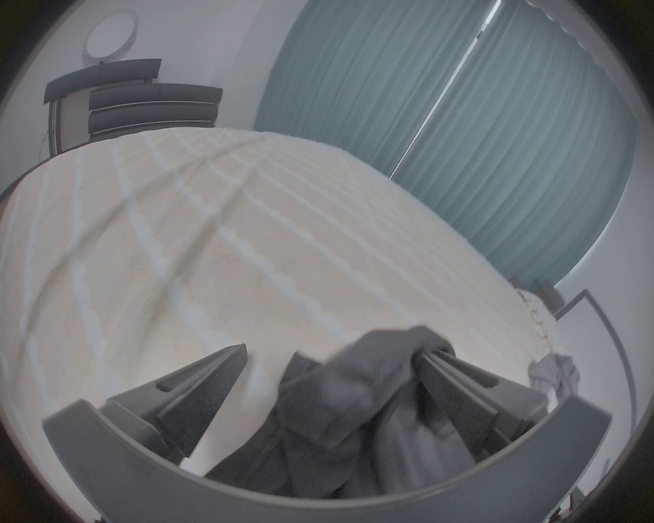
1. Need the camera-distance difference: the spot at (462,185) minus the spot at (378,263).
29.3 inches
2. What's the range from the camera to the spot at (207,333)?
4.1 inches
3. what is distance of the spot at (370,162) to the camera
49.8 inches
